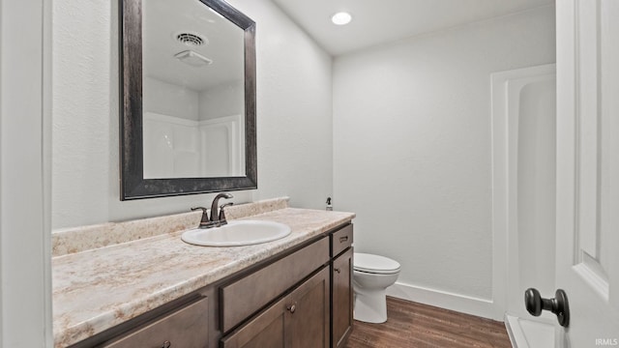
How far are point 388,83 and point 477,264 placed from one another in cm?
179

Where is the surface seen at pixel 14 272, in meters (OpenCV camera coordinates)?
(-0.33, 0.11, 0.30)

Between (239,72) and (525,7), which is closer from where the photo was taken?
(239,72)

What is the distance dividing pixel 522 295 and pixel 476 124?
141 centimetres

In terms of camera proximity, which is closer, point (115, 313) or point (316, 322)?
point (115, 313)

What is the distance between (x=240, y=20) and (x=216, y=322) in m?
1.65

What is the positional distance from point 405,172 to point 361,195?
19.6 inches

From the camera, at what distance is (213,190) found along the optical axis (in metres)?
1.49

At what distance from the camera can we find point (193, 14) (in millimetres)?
1403

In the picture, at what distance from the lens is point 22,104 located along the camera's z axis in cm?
30

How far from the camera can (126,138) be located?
110 cm

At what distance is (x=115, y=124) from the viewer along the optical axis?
1089 mm

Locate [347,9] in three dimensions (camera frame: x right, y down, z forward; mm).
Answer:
(297, -1280, 2074)

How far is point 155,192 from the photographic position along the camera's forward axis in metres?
1.20

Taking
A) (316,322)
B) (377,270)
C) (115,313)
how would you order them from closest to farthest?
(115,313) < (316,322) < (377,270)

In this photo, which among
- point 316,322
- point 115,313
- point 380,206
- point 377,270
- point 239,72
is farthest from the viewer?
point 380,206

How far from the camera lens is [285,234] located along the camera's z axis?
46.7 inches

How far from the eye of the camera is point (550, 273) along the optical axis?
6.69 feet

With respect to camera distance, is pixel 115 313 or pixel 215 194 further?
pixel 215 194

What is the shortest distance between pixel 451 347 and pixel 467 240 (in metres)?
0.86

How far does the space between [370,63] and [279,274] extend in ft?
7.64

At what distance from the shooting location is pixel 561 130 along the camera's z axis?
579 millimetres

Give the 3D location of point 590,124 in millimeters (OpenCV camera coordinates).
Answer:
(469, -83, 446)
